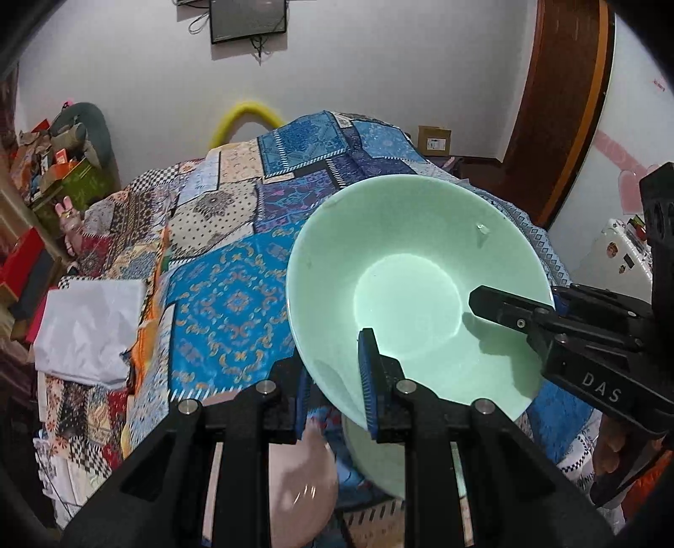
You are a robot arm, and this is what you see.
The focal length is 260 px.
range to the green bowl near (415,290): 154 millimeters
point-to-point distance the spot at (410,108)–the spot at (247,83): 1071 millimeters
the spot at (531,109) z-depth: 1333 millimeters
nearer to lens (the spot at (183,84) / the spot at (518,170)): The spot at (183,84)
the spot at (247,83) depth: 1093 millimeters
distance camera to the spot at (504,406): 94 millimeters
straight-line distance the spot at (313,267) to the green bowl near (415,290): 69 millimeters
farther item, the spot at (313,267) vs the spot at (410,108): The spot at (410,108)
